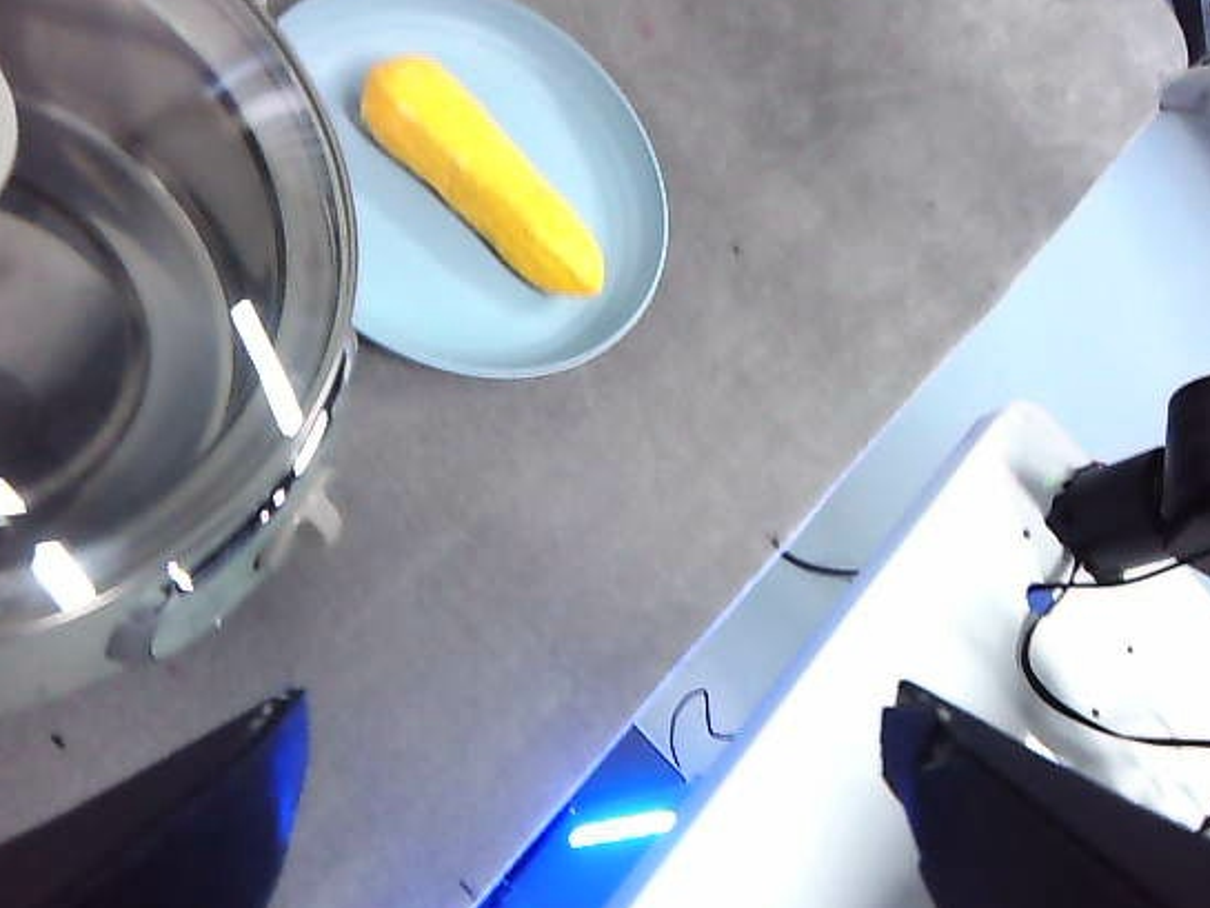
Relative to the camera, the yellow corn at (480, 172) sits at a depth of 17.3 inches.
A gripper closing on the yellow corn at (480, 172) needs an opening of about 1.5 inches.
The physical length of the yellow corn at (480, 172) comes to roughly 5.3 inches.
